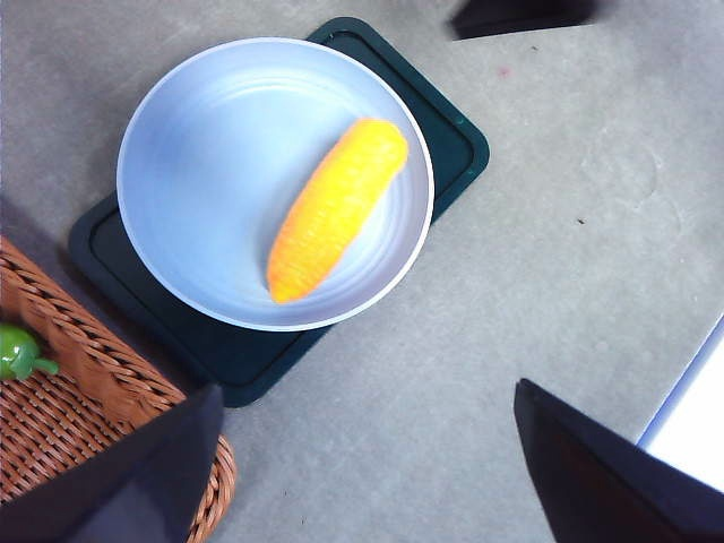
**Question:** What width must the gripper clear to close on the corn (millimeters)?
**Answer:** 46 millimetres

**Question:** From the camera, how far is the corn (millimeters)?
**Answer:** 316 millimetres

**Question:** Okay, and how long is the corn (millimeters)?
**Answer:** 138 millimetres

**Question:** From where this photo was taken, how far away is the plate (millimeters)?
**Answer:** 361 millimetres

